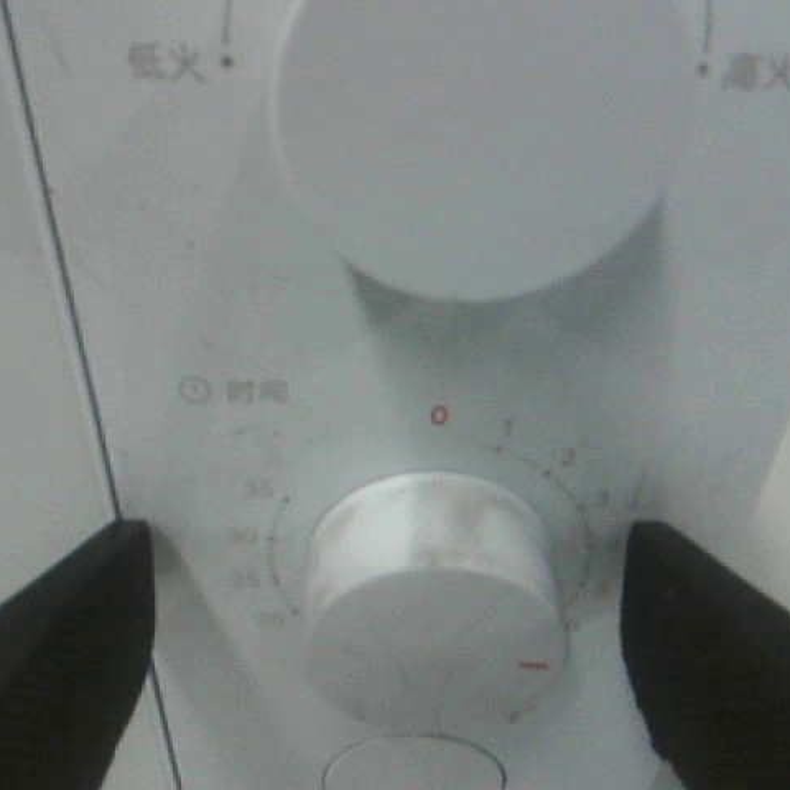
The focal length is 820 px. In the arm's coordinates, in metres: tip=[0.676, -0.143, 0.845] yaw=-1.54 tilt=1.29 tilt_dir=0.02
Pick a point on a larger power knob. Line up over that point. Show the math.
Larger power knob: pixel (483, 139)
Spot straight below the gripper: (392, 577)
Gap right in the image ≈ 0.004 m
Gap up in the image ≈ -0.008 m, after correcting for the viewing angle (in raw pixels, the point is above the landing spot)
Image right, in the arm's axes = (cos(yaw), sin(yaw)) = (cos(-1.54), sin(-1.54)) = (0.031, -1.000)
Image up, in the arm's axes = (-sin(yaw), cos(yaw)) = (1.000, 0.031)
Move = gap right · image right + gap up · image up = 0.004 · (0.031, -1.000) + (-0.008) · (1.000, 0.031) = (-0.008, -0.004) m
Target = tip + move = (0.676, -0.143) + (-0.008, -0.004) = (0.668, -0.147) m
Length of the move = √((-0.008)² + (-0.004)²) = 0.009 m
Already lined up (within 0.02 m)? 0.009 < 0.02, so yes
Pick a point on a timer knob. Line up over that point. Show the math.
Timer knob: pixel (425, 594)
Spot straight below the gripper: (392, 577)
Gap right in the image ≈ 0.004 m
Gap up in the image ≈ -0.010 m
Image right, in the arm's axes = (cos(yaw), sin(yaw)) = (cos(-1.54), sin(-1.54)) = (0.031, -1.000)
Image up, in the arm's axes = (-sin(yaw), cos(yaw)) = (1.000, 0.031)
Move = gap right · image right + gap up · image up = 0.004 · (0.031, -1.000) + (-0.010) · (1.000, 0.031) = (-0.010, -0.004) m
Target = tip + move = (0.676, -0.143) + (-0.010, -0.004) = (0.666, -0.147) m
Length of the move = √((-0.010)² + (-0.004)²) = 0.011 m
Already lined up (within 0.02 m)? 0.011 < 0.02, so yes
